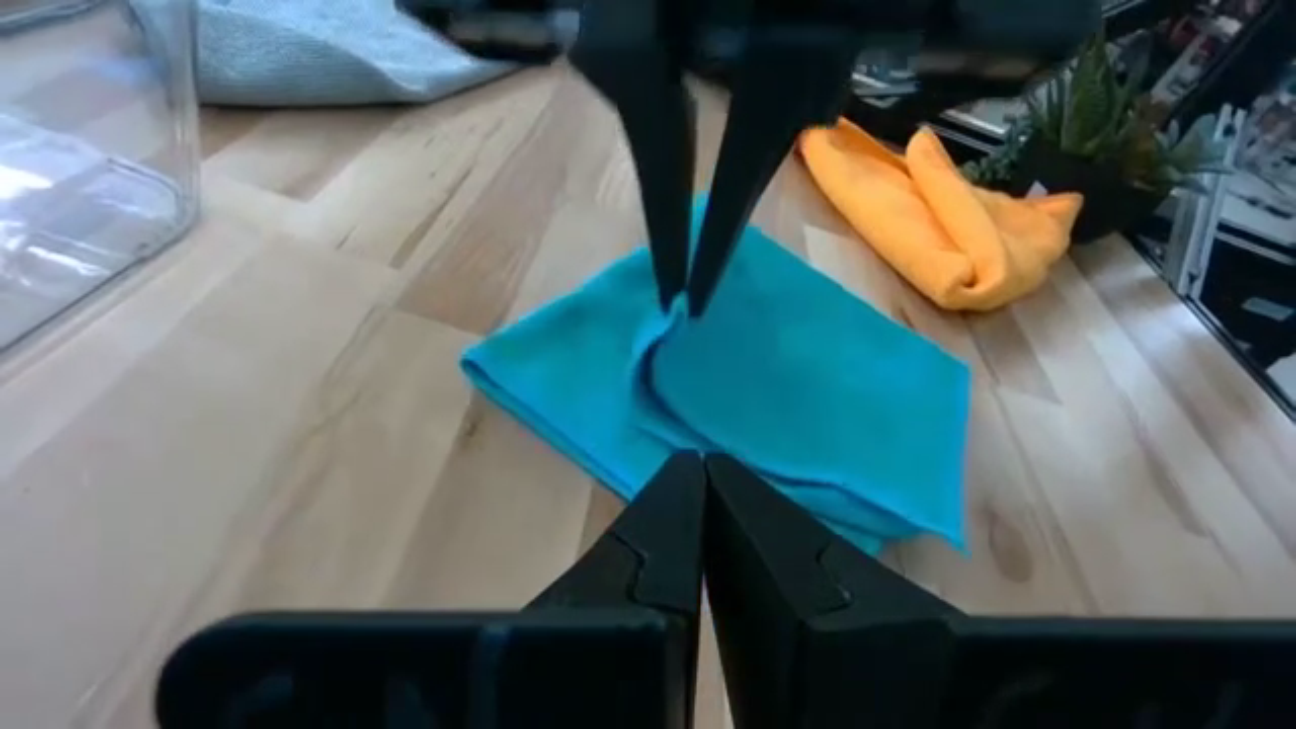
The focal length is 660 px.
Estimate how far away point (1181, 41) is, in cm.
48.1
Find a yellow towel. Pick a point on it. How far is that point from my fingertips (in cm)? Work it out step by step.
Where the fingertips would meet: at (713, 485), depth ≈ 11.0 cm
Yellow towel: at (975, 241), depth ≈ 37.1 cm
Forward = object depth - fingertip depth = 37.1 - 11.0 = 26.1 cm
Right of the fingertips ≈ 17.3 cm
Down from the fingertips ≈ -9.2 cm
Total distance = sqrt(forward^2 + right^2 + down^2) = sqrt(26.1^2 + 17.3^2 + (-9.2)^2) = 32.6 cm
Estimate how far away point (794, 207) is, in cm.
39.3
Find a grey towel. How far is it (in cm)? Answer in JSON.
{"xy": [290, 51], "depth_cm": 29.4}
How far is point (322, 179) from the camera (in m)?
0.269
